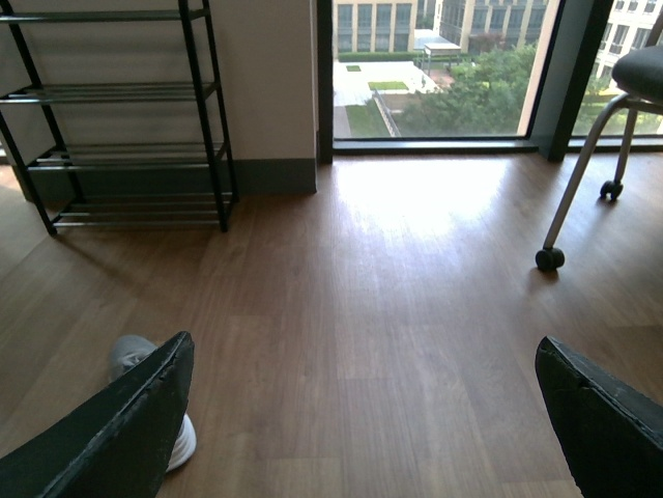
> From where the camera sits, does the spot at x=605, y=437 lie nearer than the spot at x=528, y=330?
yes
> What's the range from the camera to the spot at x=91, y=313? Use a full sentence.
The estimated depth of the spot at x=91, y=313 from the camera is 33.7 inches.
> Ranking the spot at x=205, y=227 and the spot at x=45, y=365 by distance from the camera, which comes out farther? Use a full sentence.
Depth comparison of the spot at x=205, y=227 and the spot at x=45, y=365: the farther is the spot at x=205, y=227.
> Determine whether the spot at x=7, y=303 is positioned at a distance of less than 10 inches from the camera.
no
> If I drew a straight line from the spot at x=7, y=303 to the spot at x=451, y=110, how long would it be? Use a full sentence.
Taking depth into account, the spot at x=7, y=303 and the spot at x=451, y=110 are 62.2 inches apart.
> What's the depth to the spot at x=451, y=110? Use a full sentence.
From the viewpoint of this photo, the spot at x=451, y=110 is 65.6 inches away.
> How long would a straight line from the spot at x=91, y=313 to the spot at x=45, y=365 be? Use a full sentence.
Between the spot at x=91, y=313 and the spot at x=45, y=365, the distance is 5.6 inches.
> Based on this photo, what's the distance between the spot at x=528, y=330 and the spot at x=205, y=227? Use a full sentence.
The distance of the spot at x=528, y=330 from the spot at x=205, y=227 is about 34.1 inches.
